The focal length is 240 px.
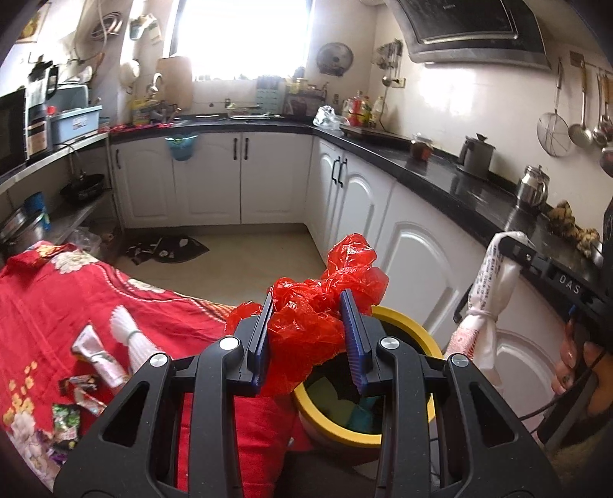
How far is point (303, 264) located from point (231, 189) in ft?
2.010

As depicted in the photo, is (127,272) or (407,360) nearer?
(407,360)

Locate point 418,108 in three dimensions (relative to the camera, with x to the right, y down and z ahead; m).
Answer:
(0.667, -0.807, 1.127)

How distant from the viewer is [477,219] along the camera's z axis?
1.046ft

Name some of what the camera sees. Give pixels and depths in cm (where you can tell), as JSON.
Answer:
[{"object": "crumpled red plastic bag", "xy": [314, 307]}, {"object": "red floral cloth", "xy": [58, 291]}, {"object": "tube", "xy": [96, 356]}, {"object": "yellow-rimmed bin", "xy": [402, 326], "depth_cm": 40.8}, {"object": "mat", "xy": [169, 249], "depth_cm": 127.9}]

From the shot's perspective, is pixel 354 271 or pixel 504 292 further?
pixel 504 292

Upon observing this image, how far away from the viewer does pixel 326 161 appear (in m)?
1.106

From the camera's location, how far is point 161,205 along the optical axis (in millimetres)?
1258

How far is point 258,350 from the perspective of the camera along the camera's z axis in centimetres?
7.6

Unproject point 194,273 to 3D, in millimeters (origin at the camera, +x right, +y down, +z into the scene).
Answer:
(-607, 161, 1170)

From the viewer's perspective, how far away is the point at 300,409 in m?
0.260

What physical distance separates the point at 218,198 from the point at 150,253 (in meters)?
0.553

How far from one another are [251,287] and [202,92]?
57.98 inches

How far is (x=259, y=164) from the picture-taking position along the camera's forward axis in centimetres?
128.5

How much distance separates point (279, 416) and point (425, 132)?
4.655 feet

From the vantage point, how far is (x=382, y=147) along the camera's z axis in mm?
789

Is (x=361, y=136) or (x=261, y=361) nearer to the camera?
(x=261, y=361)

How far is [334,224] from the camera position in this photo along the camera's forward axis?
1071mm
